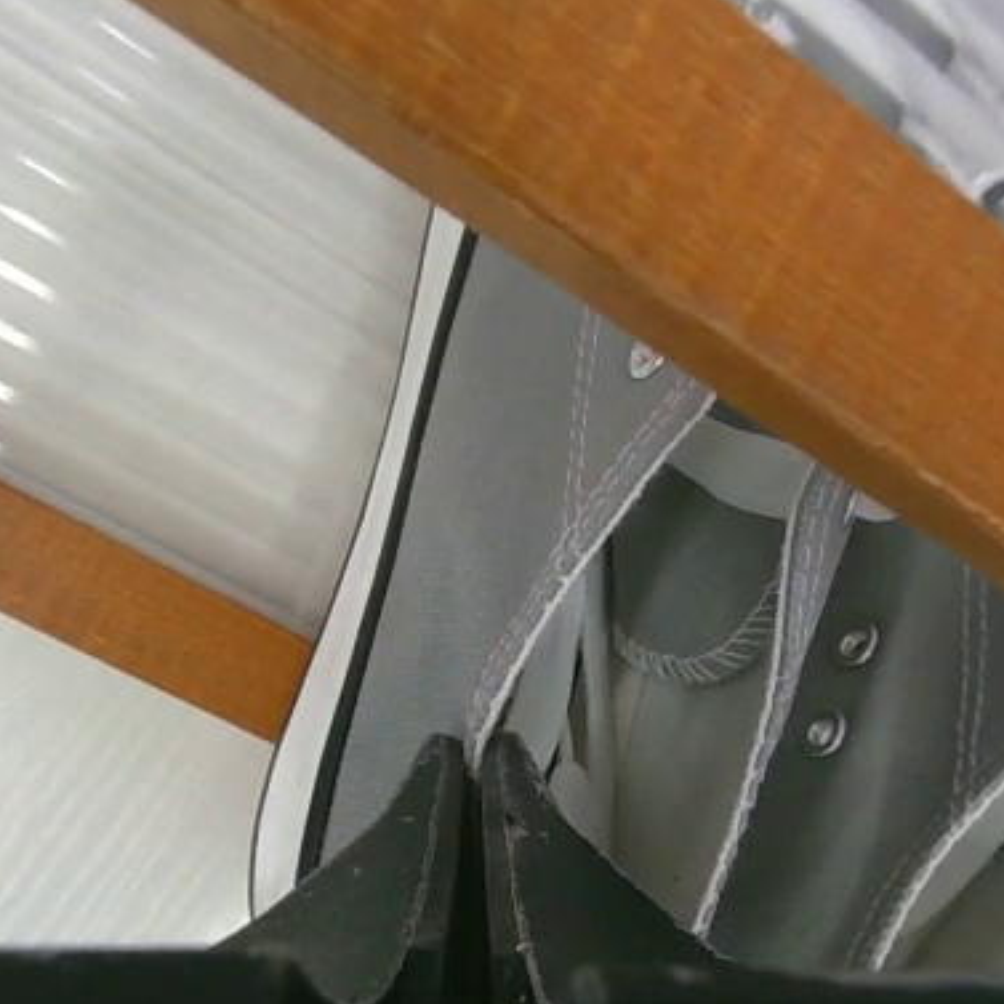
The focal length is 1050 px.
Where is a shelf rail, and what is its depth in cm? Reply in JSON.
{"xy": [770, 270], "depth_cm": 7.1}
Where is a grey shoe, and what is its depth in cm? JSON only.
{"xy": [717, 616], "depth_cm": 17.0}
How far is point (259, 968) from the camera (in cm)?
3.5
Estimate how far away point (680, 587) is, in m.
0.18
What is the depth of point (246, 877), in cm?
20.8
